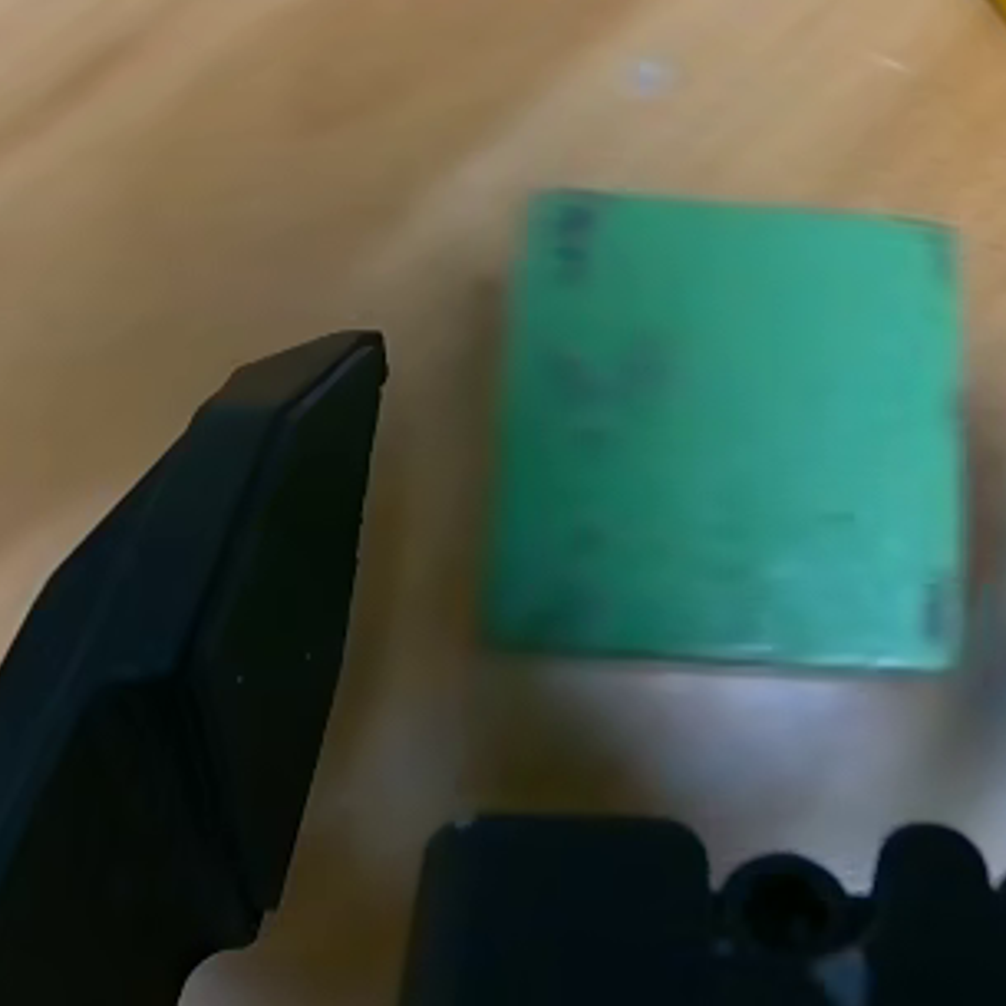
Input: What would you say the width of the green cube @ <727, 437> is?
Output: Roughly 1.5 inches.
